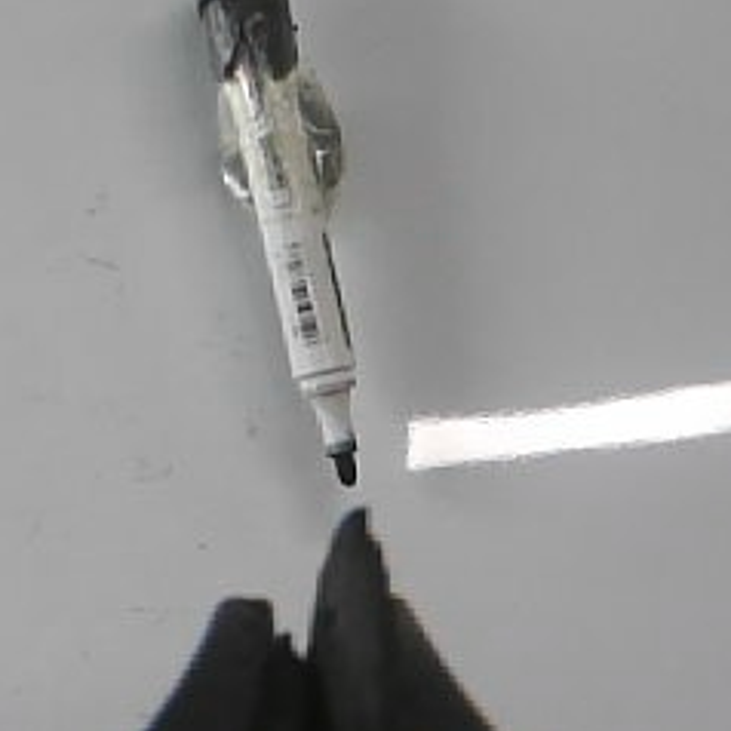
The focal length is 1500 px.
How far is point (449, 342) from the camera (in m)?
0.361
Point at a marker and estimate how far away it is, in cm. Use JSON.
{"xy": [281, 185], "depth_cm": 34.0}
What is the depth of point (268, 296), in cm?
36.3
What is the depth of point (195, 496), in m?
0.356
